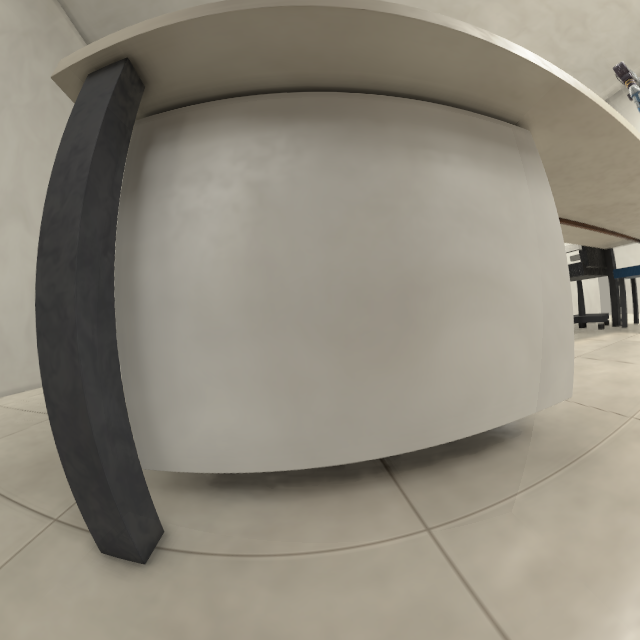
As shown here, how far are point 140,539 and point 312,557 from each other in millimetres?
225

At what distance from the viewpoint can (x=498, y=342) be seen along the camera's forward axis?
1.342ft

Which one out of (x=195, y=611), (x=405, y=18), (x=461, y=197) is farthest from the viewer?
(x=461, y=197)

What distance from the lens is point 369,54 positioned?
31.3cm

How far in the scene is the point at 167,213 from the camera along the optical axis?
0.364m

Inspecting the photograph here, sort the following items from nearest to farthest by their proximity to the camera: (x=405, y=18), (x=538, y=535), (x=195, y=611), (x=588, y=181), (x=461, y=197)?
(x=195, y=611), (x=538, y=535), (x=405, y=18), (x=461, y=197), (x=588, y=181)

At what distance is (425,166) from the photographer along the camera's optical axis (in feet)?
1.318

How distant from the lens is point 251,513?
1.214 feet

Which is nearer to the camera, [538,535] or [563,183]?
[538,535]

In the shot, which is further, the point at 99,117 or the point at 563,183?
the point at 563,183

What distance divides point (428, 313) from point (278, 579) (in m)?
0.411

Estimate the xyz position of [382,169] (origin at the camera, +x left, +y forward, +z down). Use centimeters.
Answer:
(-9.8, 39.5, -23.6)

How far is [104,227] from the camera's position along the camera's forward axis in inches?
10.63

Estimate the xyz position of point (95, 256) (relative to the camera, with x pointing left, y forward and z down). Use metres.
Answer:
(0.265, 0.255, -0.075)

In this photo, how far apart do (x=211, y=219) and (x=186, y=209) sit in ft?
0.152

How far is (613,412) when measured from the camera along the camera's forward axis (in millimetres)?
408

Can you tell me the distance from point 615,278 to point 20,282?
458.8cm

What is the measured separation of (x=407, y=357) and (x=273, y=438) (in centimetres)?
22.4

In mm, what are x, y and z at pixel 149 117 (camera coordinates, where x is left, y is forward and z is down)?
(313, 360, -371)

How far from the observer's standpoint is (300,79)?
1.216 feet

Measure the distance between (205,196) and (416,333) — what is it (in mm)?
371

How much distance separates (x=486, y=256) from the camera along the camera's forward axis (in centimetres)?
40.9

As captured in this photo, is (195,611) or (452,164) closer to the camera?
(195,611)
